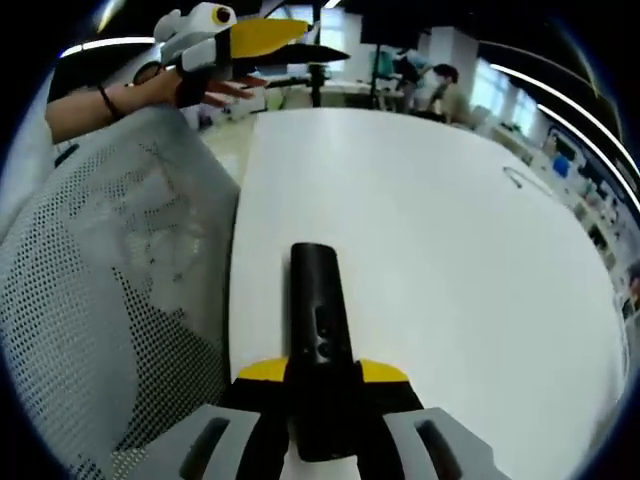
The photo places the white table near (450,260) at a depth of 18.3 centimeters.
The camera is separated from the black remote control near (320,335) by 11.2 centimeters.
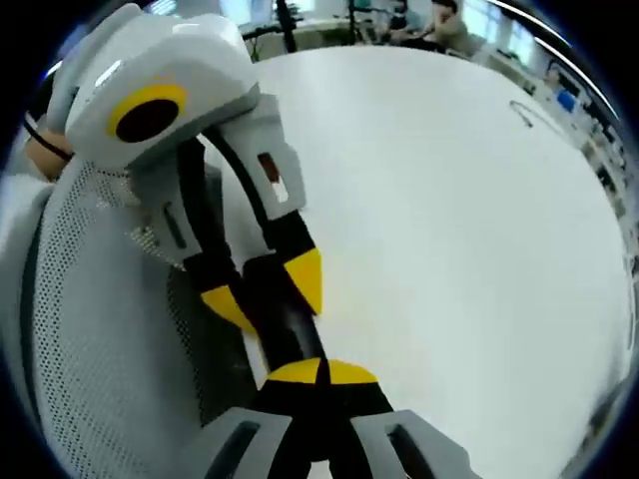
The photo places the remote near (285,324) at a depth of 13.4 centimeters.
The camera is separated from the counter near (449,220) by 16.1 centimeters.
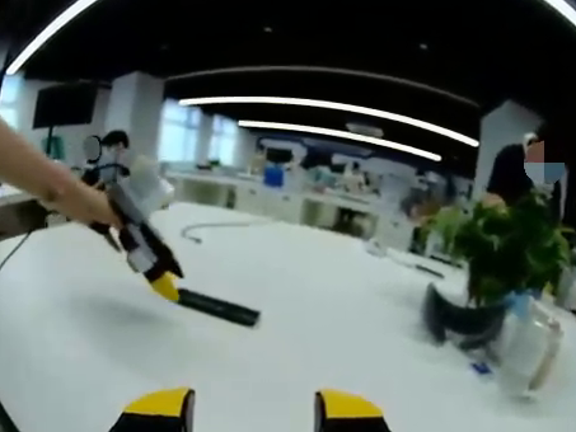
The photo places the remote control near (218,308) at a depth of 38.2 centimeters.
The camera is separated from pixel (378,173) by 504.7 centimeters.
